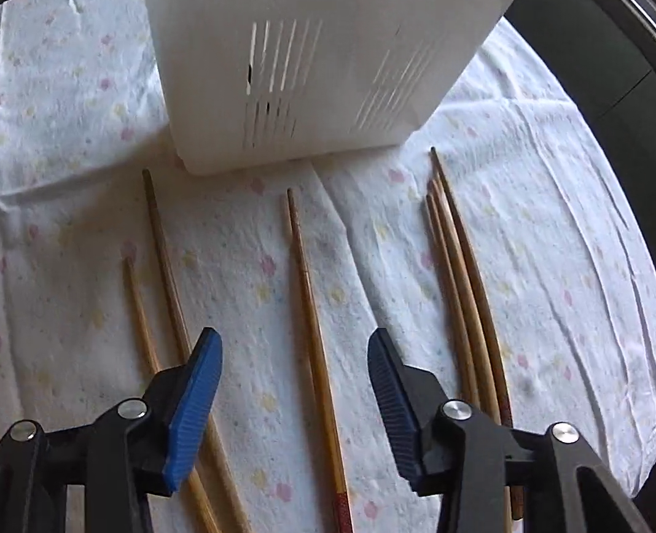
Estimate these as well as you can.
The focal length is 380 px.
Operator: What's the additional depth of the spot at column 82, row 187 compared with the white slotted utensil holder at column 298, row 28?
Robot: 5.8 cm
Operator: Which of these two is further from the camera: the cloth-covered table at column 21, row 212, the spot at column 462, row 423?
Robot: the cloth-covered table at column 21, row 212
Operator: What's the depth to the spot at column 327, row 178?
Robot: 19.6 cm
